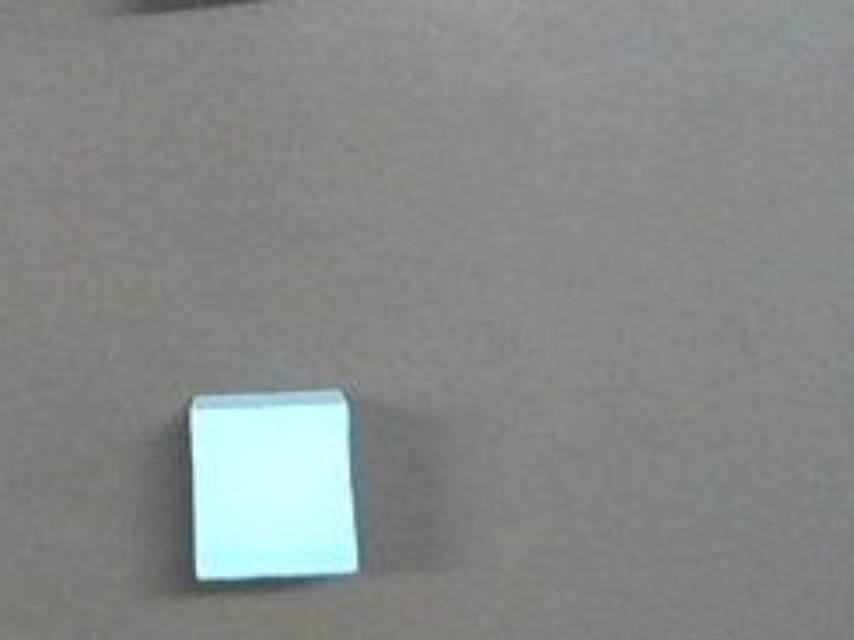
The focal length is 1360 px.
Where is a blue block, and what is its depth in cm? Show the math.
Pixel: (274, 487)
Edges: (266, 396), (276, 581)
Span in the image = √((276 - 266)² + (581 - 396)²) = 185 px
True span ≈ 7.0 cm
Depth = focal length · true span / span in the image = 1360 · 7.0 / 185 = 51.5 cm
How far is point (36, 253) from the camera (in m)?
0.544
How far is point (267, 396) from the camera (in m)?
0.544
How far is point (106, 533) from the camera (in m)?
0.550
